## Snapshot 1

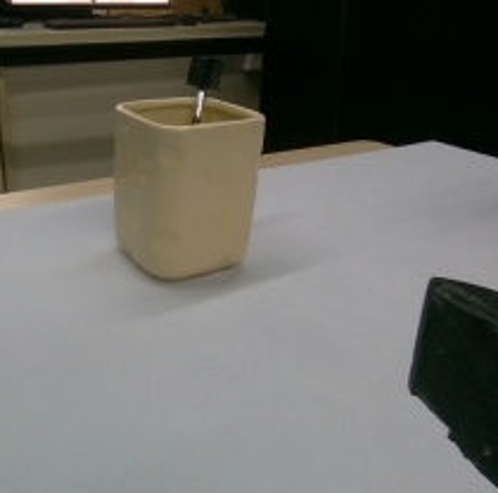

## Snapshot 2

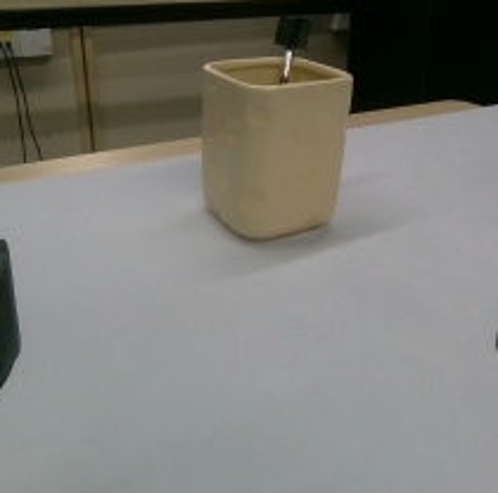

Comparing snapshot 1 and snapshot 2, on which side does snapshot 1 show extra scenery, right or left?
right
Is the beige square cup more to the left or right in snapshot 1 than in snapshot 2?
left
